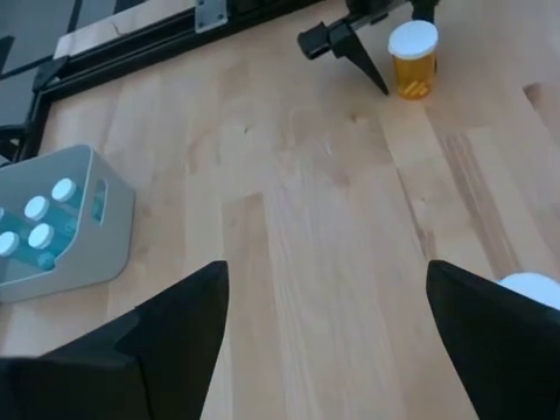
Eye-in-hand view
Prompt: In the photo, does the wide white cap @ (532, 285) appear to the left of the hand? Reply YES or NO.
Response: NO.

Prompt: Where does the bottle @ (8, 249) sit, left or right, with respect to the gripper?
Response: Left.

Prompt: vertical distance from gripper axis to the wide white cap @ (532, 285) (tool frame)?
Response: 6.6 centimeters down.

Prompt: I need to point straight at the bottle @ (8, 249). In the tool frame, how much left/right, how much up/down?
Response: 31.4 centimeters left, 11.4 centimeters down.

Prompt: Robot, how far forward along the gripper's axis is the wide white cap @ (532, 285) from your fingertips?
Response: 10.8 centimeters.

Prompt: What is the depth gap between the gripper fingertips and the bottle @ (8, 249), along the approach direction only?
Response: 26.0 centimeters.

